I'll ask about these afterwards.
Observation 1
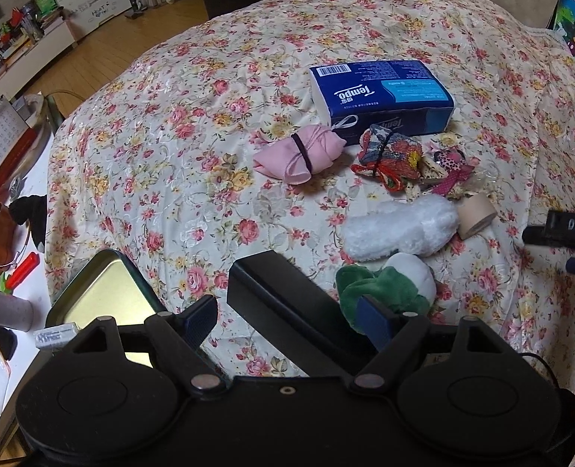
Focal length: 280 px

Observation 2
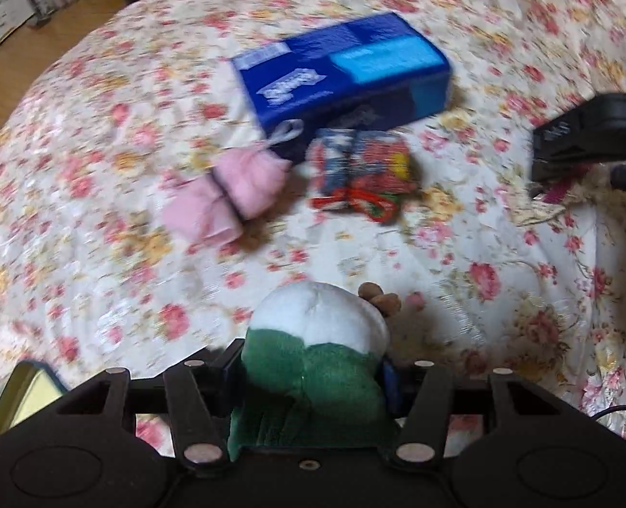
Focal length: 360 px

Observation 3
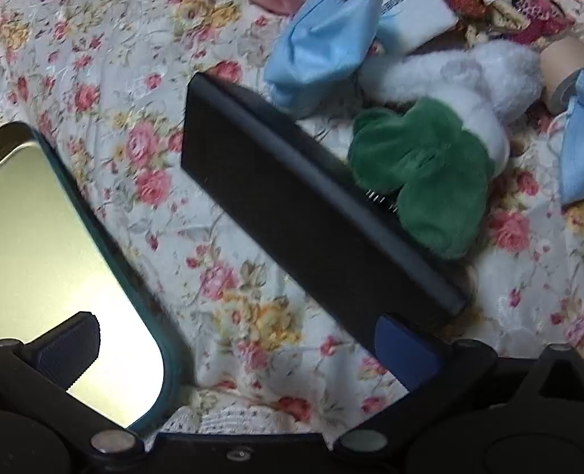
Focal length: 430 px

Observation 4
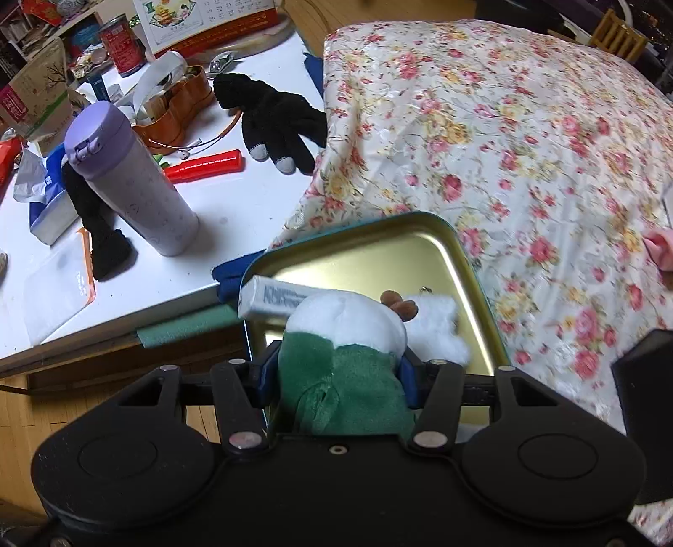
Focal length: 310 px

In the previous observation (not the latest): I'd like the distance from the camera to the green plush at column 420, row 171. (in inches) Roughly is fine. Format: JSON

{"estimate_in": 7}

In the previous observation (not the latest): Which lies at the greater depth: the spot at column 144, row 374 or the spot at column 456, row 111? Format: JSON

{"estimate": "spot at column 144, row 374"}

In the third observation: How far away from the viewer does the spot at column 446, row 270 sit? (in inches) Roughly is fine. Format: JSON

{"estimate_in": 7}

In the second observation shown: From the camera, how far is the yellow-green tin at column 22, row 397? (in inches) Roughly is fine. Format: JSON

{"estimate_in": 11}

